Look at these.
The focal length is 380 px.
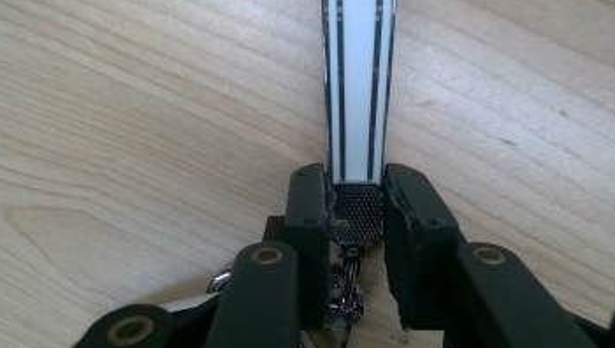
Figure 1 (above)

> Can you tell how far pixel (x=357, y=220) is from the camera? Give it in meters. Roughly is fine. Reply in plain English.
Estimated at 0.09 meters.
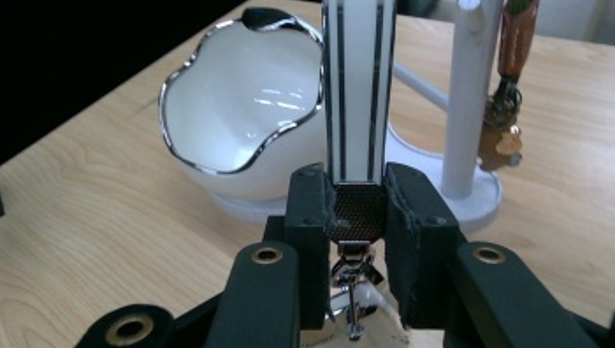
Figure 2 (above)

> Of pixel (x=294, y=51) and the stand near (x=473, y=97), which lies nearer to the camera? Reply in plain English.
The stand near (x=473, y=97), by the look of it.
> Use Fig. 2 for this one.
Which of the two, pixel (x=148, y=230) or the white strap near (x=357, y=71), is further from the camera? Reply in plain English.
Pixel (x=148, y=230) is deeper.
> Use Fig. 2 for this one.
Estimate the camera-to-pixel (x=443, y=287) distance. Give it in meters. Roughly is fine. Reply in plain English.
About 0.08 meters from the camera.
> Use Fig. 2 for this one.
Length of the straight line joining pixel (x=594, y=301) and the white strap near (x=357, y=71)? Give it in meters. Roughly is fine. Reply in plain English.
Close to 0.21 meters.
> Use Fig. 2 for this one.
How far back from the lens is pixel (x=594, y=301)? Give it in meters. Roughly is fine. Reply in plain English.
Approximately 0.20 meters.
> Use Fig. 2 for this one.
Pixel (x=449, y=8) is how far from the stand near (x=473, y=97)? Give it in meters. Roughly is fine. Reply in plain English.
Looks like 1.75 meters.
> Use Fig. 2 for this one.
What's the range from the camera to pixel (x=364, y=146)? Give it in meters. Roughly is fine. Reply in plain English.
Roughly 0.09 meters from the viewpoint.
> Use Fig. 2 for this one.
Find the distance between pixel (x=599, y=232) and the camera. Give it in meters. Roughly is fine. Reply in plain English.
Roughly 0.22 meters from the viewpoint.
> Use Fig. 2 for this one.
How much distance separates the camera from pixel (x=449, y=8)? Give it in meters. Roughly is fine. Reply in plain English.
That's 1.69 meters.
